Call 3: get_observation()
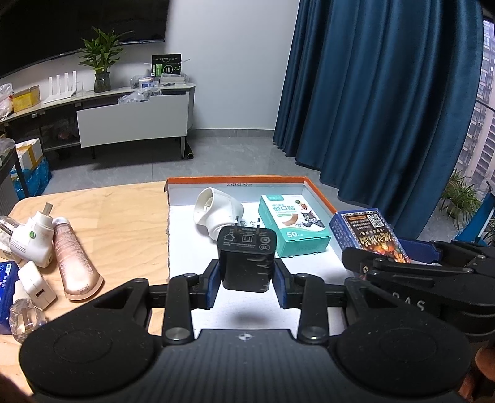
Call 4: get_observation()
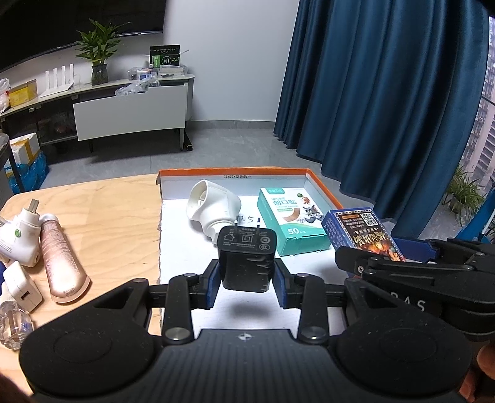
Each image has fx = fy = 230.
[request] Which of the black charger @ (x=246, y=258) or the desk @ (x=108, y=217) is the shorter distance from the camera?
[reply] black charger
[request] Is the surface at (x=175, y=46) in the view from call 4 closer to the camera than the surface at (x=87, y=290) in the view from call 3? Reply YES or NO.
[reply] NO
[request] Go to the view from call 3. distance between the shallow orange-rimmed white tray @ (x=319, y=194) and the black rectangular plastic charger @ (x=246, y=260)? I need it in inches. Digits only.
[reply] 10.0
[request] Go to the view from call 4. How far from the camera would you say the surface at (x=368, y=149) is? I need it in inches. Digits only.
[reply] 39.8
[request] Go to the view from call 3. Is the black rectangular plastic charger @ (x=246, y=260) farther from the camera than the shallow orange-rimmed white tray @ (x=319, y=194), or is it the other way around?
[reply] shallow orange-rimmed white tray
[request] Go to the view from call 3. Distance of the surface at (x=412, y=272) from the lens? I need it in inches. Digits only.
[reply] 4.2
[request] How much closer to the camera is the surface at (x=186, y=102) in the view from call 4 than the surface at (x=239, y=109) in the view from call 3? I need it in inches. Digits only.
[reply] 23.2
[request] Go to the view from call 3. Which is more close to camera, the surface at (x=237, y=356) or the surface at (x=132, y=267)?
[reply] surface at (x=237, y=356)
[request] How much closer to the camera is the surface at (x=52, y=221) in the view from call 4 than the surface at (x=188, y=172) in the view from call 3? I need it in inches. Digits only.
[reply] 40.3
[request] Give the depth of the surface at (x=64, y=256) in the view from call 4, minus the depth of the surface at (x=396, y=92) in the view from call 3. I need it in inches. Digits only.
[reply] -24.3
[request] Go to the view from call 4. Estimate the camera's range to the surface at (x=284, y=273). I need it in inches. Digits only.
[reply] 4.8
